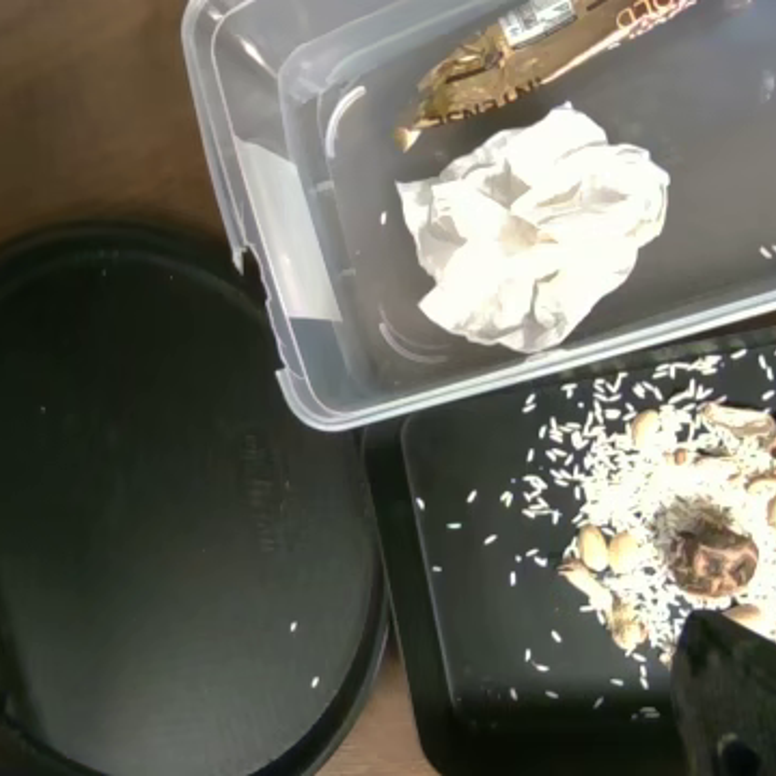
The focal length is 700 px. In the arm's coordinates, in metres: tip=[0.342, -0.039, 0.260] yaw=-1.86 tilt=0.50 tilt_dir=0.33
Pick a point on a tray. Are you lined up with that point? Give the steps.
Tray: at (507, 718)
Going straight down, the gripper lands at: (501, 441)
Gap right in the picture ~ 0.005 m
Gap up in the picture ~ -0.142 m
Picture right, in the arm's axes = (cos(yaw), sin(yaw)) = (cos(-1.86), sin(-1.86)) = (-0.285, -0.958)
Picture up, in the arm's axes = (-sin(yaw), cos(yaw)) = (0.958, -0.285)
Move = gap right * picture right + gap up * picture up = 0.005 * (-0.285, -0.958) + (-0.142) * (0.958, -0.285) = (-0.137, 0.036) m
Goal = tip + move = (0.342, -0.039) + (-0.137, 0.036) = (0.205, -0.003) m
Distance to move = sqrt((-0.137)**2 + 0.036**2) = 0.142 m
Lined up (within 0.02 m)? 0.142 >= 0.02, so no
